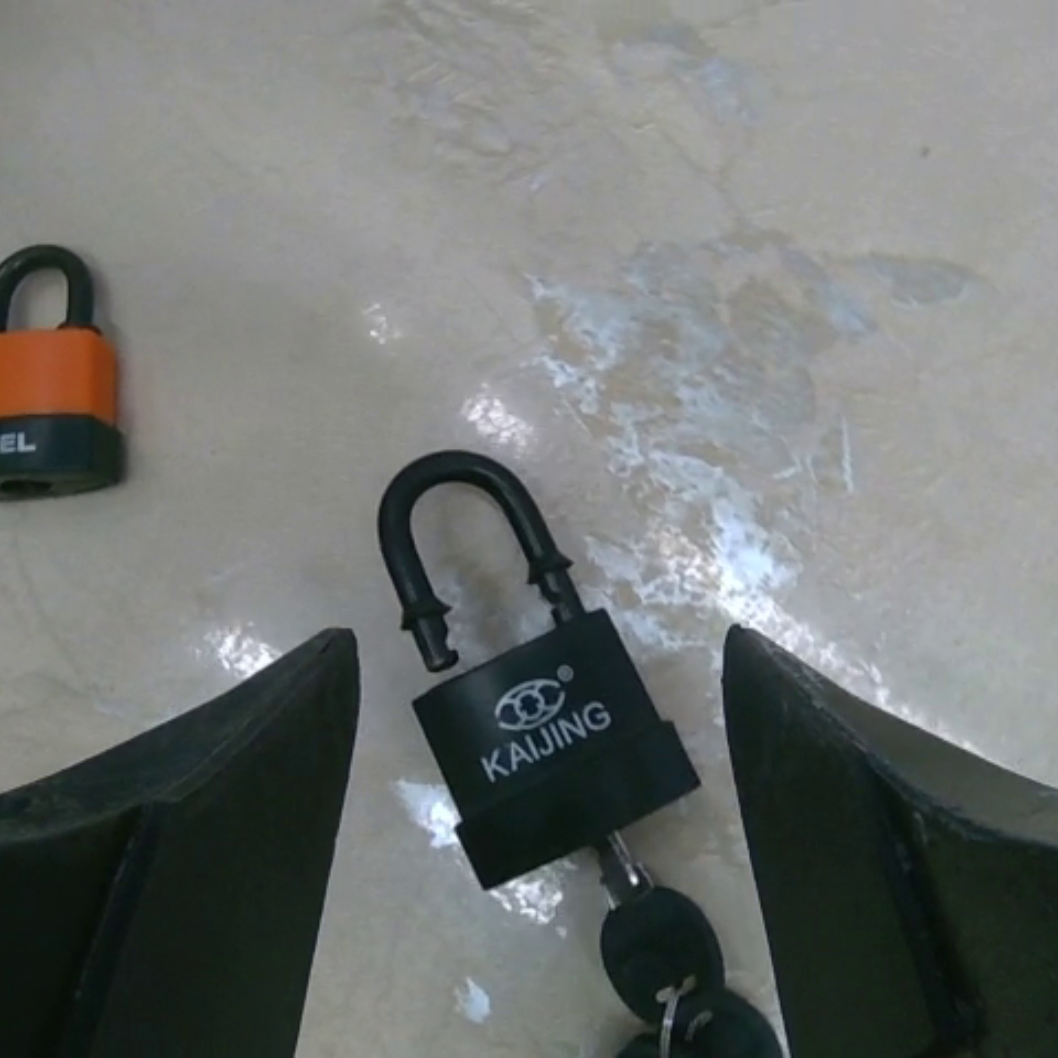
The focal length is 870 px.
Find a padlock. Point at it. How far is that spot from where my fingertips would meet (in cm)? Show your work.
Where the fingertips would meet: at (538, 646), depth ≈ 14.9 cm
Padlock: at (31, 395), depth ≈ 22.4 cm
Ahead = object depth - fingertip depth = 22.4 - 14.9 = 7.5 cm
Right of the fingertips ≈ -13.3 cm
Down from the fingertips ≈ -5.6 cm
Distance = √(ahead² + right² + down²) = √(7.5² + (-13.3)² + (-5.6)²) = 16.3 cm
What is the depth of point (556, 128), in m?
0.243
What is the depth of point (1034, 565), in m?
0.219
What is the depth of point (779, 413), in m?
0.229
